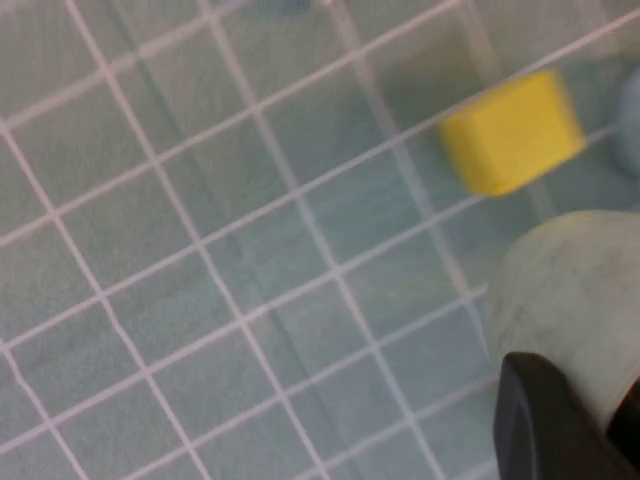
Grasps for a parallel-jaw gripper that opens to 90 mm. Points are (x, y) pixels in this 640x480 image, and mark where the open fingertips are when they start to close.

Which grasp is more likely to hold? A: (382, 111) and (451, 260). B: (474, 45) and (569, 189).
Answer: B

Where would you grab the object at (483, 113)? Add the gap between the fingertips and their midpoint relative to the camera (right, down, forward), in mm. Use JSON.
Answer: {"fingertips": [[477, 40], [552, 207]], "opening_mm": 77, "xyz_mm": [81, -51, 255]}

